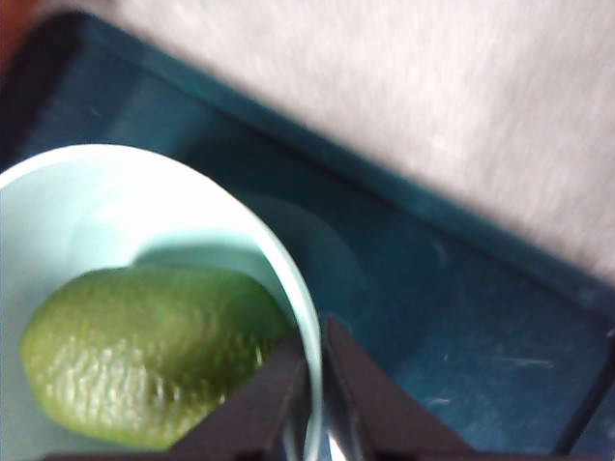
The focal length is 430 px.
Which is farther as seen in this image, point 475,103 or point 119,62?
point 119,62

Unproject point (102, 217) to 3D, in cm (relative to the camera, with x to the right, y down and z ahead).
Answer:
(-6.6, -0.4, 14.3)

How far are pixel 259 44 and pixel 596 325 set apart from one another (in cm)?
15.4

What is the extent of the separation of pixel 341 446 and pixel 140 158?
84 millimetres

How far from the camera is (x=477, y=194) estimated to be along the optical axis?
0.151m

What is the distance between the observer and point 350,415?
3.17 inches

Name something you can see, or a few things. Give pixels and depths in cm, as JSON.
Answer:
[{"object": "avocado", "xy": [144, 354], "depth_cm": 11.5}]

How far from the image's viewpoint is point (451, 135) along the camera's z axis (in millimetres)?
153

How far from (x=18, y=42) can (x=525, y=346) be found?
235mm

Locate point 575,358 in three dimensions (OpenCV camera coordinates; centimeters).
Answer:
(8.8, 4.2, 14.2)

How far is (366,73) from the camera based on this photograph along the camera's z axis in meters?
0.160

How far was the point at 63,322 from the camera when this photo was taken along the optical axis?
0.123 meters

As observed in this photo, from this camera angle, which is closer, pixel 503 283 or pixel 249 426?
pixel 249 426

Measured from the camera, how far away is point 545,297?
0.144m

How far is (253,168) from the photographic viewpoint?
16.7 centimetres

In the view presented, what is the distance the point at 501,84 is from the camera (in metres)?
0.150

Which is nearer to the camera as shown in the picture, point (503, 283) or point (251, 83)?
point (503, 283)

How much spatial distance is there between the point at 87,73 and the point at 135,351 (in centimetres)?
12.7
